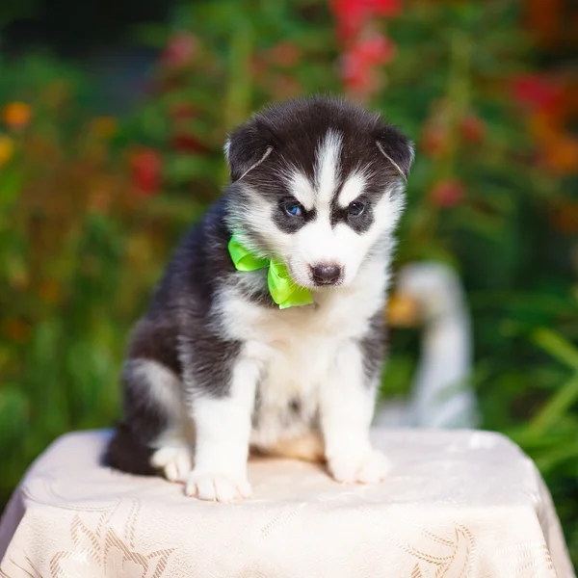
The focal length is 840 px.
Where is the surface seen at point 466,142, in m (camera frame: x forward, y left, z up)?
(5.62, -1.18, 0.98)

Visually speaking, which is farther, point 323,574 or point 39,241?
point 39,241

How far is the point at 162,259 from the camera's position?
519cm

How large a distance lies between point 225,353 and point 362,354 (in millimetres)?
434

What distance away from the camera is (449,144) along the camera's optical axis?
5.35m

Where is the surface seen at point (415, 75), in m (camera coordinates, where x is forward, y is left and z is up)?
(5.85, -0.88, 1.48)

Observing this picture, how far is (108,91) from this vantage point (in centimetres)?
732

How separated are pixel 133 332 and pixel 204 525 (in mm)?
908

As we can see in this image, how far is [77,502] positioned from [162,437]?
1.47 ft

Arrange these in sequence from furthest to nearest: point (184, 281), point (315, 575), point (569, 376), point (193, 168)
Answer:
point (193, 168)
point (569, 376)
point (184, 281)
point (315, 575)

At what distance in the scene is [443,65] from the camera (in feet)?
18.7

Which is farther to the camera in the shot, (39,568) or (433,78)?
(433,78)

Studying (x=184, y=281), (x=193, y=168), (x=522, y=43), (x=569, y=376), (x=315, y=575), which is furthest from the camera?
(x=522, y=43)

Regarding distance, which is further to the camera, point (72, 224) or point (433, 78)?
point (433, 78)

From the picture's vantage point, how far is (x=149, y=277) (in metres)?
4.89

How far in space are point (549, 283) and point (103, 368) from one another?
3553 mm

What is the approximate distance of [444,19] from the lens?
5.61 m

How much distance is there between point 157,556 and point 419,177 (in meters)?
3.62

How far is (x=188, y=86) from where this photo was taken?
214 inches

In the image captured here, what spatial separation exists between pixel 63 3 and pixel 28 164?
3.55 m

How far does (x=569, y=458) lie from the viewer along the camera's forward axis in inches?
138

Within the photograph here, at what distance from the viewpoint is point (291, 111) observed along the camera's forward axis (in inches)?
94.7

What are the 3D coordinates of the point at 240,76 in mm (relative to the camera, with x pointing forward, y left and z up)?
(5027, 290, 1264)
